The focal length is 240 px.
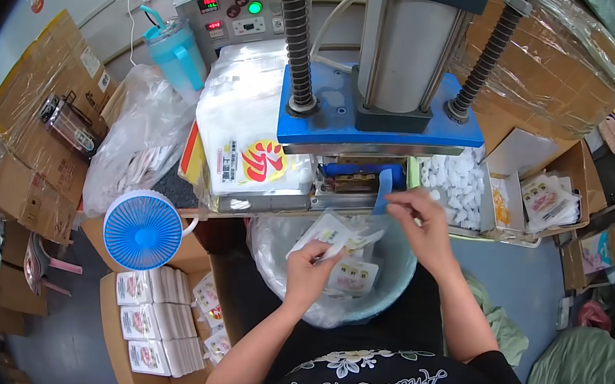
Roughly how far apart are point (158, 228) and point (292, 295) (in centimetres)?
28.0

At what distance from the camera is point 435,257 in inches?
10.88

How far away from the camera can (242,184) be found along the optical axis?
1.431 ft

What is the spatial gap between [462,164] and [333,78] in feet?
1.051

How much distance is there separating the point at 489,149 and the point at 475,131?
20.4cm

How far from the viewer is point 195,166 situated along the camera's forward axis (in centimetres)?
43.3

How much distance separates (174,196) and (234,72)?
0.979 feet

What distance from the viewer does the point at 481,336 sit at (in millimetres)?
240

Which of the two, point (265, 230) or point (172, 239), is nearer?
point (172, 239)

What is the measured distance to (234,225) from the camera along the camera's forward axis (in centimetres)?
78.4

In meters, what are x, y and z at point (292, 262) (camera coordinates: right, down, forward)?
(-0.023, 0.105, 0.348)

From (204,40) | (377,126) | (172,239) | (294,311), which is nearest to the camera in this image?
(377,126)

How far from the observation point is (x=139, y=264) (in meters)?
0.368

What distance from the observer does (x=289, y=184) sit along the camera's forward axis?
1.434ft

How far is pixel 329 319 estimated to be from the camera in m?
0.451

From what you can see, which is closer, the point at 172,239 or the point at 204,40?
the point at 172,239

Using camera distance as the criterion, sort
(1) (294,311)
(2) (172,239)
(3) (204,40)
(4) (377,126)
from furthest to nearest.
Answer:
(3) (204,40) → (2) (172,239) → (1) (294,311) → (4) (377,126)

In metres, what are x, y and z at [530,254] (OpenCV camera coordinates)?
(1.500, 0.412, 1.048)

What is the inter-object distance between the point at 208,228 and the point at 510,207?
0.890m

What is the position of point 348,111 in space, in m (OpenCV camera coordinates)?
(0.042, -0.086, 0.241)

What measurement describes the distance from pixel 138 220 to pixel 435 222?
1.579 ft

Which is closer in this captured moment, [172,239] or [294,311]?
[294,311]

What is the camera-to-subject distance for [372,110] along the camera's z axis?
0.674 ft
